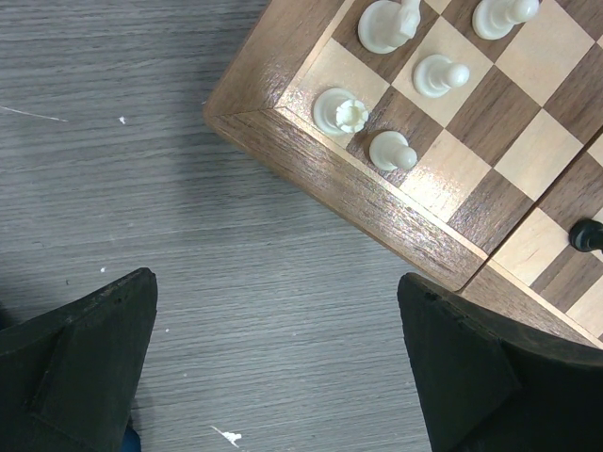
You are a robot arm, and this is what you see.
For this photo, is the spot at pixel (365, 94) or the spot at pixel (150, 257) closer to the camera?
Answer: spot at pixel (365, 94)
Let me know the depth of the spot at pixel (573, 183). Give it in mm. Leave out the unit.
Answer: 187
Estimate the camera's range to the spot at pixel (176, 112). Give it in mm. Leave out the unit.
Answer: 175
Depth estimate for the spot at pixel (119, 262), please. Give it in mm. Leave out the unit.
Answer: 193
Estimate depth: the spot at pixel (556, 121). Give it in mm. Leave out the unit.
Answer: 176
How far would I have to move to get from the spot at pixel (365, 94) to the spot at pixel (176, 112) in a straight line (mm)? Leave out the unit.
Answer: 80
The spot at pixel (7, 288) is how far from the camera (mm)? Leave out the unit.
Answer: 188
